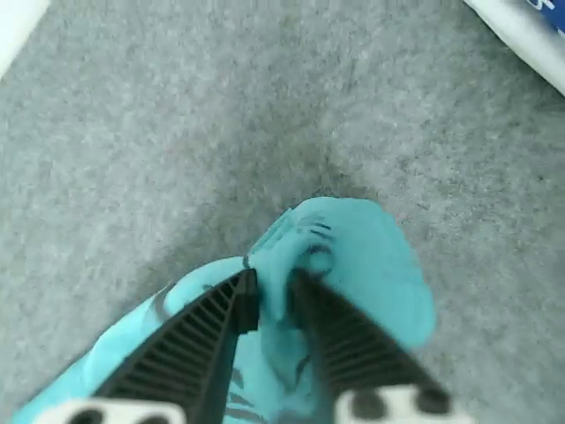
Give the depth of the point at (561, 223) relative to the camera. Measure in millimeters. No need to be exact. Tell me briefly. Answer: Roughly 244 mm from the viewpoint.
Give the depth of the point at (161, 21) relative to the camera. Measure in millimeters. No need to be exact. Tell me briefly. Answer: Roughly 319 mm from the viewpoint.
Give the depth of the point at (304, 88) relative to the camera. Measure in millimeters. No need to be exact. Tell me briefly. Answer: Roughly 287 mm from the viewpoint.
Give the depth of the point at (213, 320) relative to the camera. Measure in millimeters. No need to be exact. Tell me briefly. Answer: Roughly 107 mm from the viewpoint.
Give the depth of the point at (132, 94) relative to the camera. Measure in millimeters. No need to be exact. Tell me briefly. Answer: Roughly 315 mm from the viewpoint.
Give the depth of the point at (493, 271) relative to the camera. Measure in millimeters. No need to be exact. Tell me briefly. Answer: Roughly 248 mm from the viewpoint.
